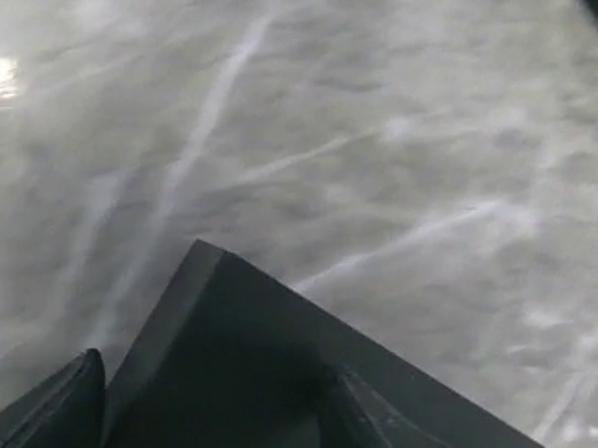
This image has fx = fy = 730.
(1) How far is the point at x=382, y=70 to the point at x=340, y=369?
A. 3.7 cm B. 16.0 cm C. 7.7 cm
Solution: C.
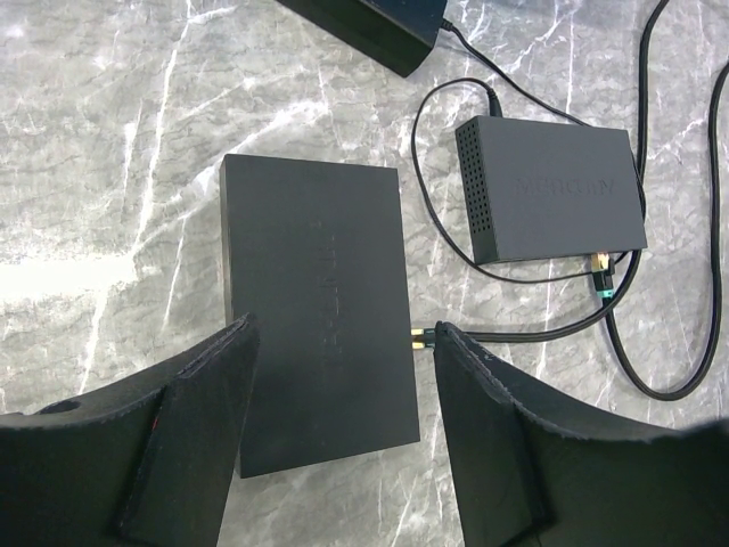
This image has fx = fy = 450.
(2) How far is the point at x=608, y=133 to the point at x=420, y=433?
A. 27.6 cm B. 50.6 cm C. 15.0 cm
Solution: A.
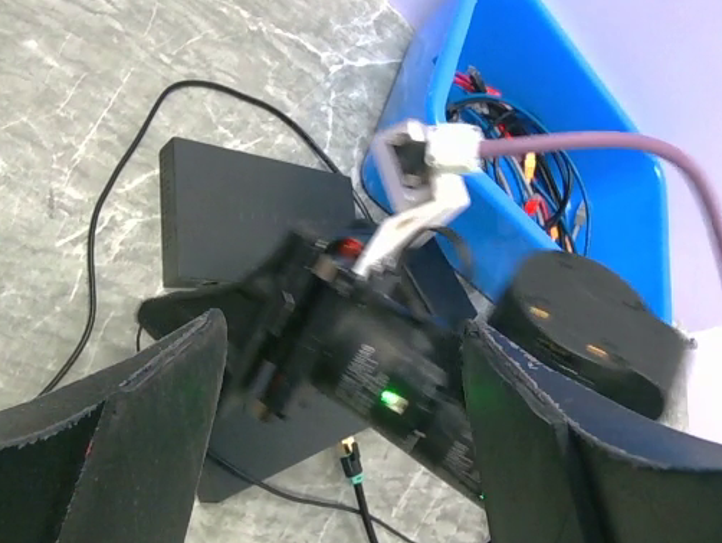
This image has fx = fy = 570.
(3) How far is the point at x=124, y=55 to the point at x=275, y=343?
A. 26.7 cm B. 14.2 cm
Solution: A.
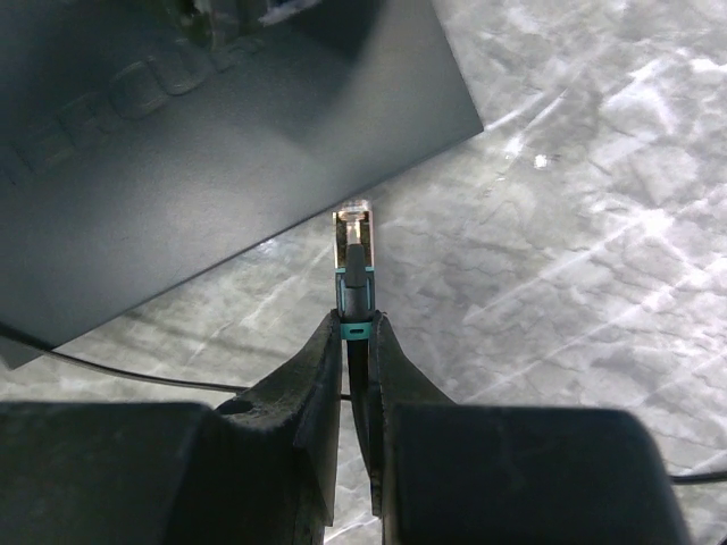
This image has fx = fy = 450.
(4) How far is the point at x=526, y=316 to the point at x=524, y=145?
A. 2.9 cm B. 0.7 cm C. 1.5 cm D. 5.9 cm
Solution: D.
